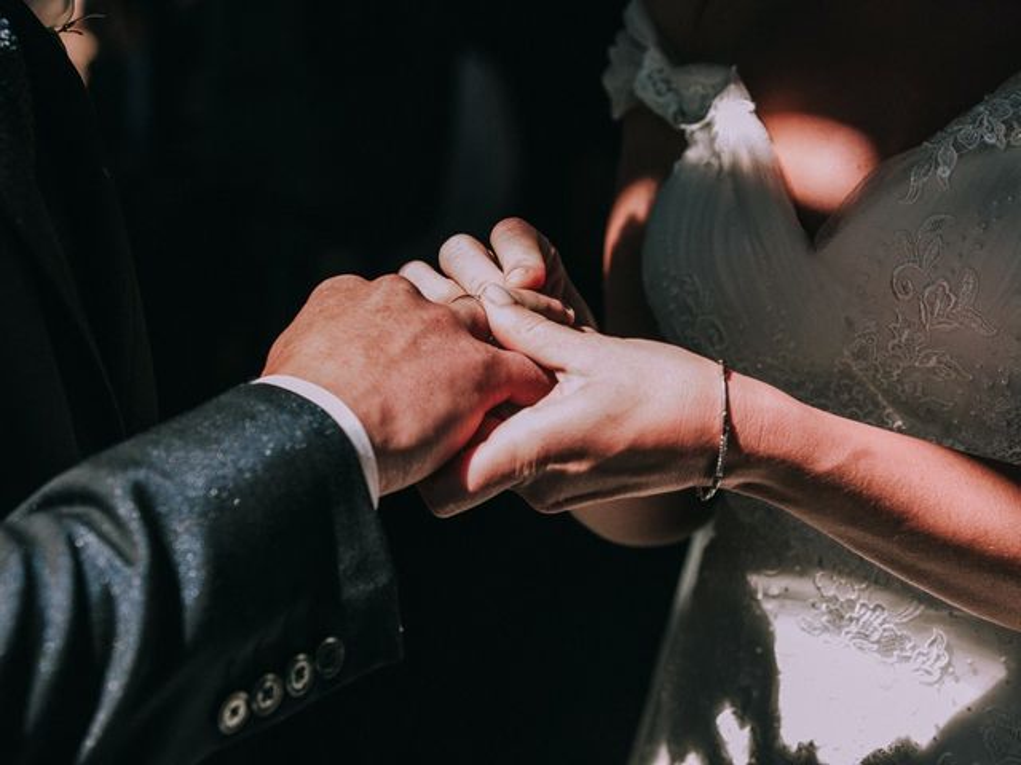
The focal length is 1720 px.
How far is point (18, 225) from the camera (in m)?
0.708
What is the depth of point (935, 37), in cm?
100.1
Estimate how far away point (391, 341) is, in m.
0.790
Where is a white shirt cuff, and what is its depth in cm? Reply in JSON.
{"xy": [340, 419], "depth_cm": 72.2}
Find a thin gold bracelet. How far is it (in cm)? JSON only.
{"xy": [723, 437], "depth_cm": 85.0}
